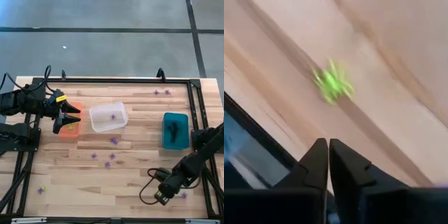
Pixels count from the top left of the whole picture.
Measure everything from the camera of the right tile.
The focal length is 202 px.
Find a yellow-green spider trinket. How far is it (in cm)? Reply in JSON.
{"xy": [332, 83], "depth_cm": 15.0}
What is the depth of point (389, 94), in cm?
13.7
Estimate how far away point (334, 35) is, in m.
0.132
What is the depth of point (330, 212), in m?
0.216
